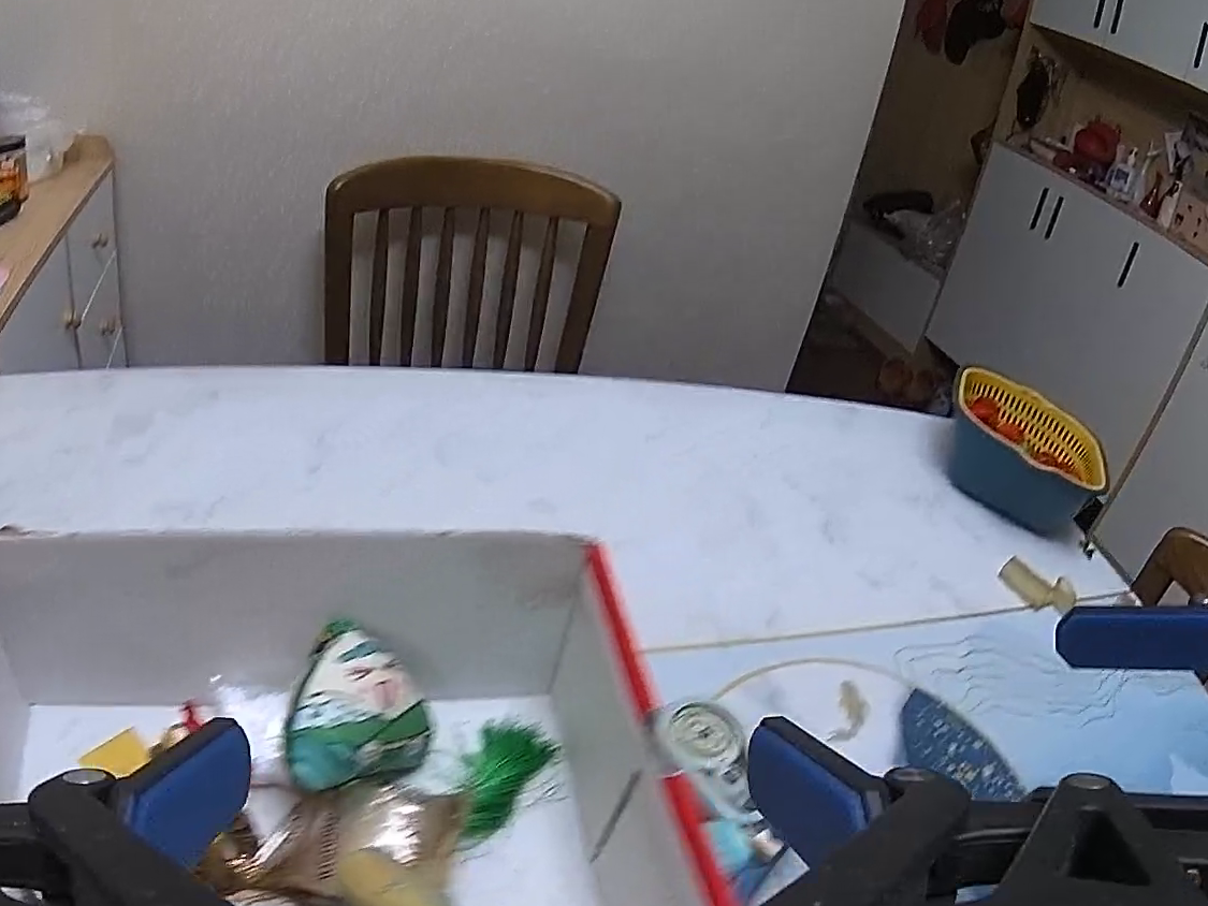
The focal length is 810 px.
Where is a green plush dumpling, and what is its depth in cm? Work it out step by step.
Position in the image: (357, 717)
Edges: (334, 622), (366, 777)
Apparent size = sqrt((366 - 334)^2 + (777 - 622)^2) = 158 px
Actual size: about 6.9 cm
Depth = focal length * actual size / apparent size = 810 * 6.9 / 158 = 35.4 cm
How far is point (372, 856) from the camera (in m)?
0.270
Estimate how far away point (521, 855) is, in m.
0.340
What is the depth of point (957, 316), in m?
2.344
